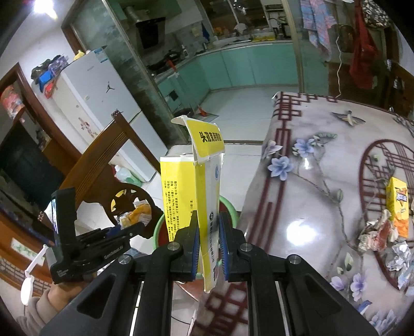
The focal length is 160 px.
- Camera-to-basin at 229,206 range?
(A) 0.66 metres
(B) 0.39 metres
- B
- The flattened yellow carton at 186,191 — depth?
(A) 0.07 metres
(B) 0.11 metres
(C) 0.04 metres
- B
- What depth would a depth sensor at the camera report for pixel 207,61?
(A) 2.08 metres
(B) 1.26 metres
- A
- Say whether pixel 265,154 sits closer to the lens than pixel 153,117 does.
(A) No
(B) Yes
- B
- Estimate the distance from the camera to pixel 121,89.
(A) 2.05 metres
(B) 0.66 metres
(C) 1.16 metres
- C
